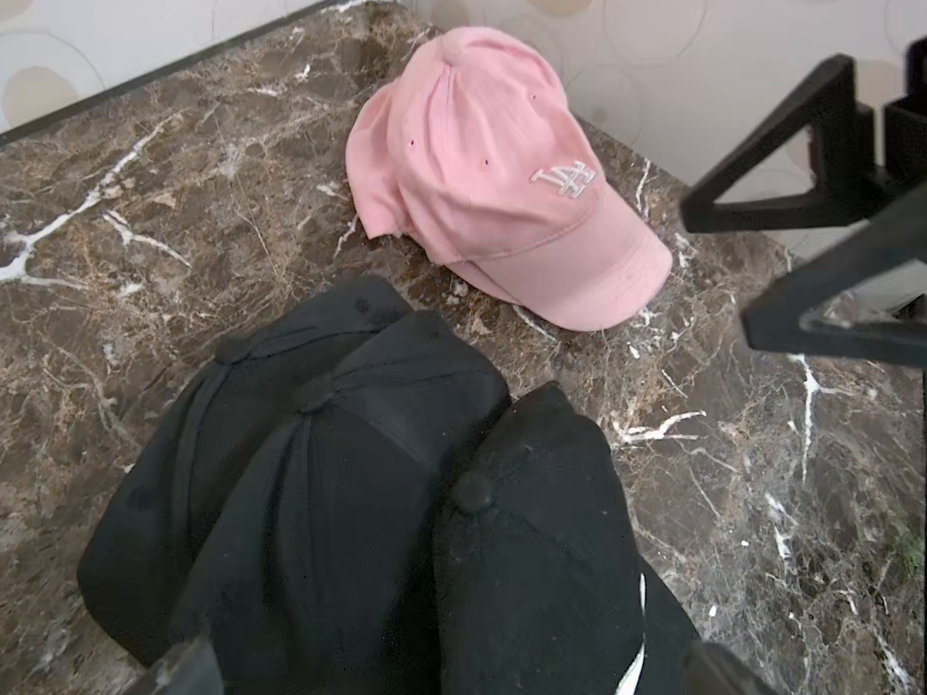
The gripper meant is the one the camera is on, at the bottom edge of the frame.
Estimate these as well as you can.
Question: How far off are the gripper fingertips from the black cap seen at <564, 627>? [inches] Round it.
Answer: 3 in

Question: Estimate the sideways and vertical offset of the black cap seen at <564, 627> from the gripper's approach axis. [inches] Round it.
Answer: 2 in right, then 2 in down

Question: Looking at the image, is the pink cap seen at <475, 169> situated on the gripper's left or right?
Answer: right

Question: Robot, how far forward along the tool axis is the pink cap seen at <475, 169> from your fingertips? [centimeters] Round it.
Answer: 32 cm

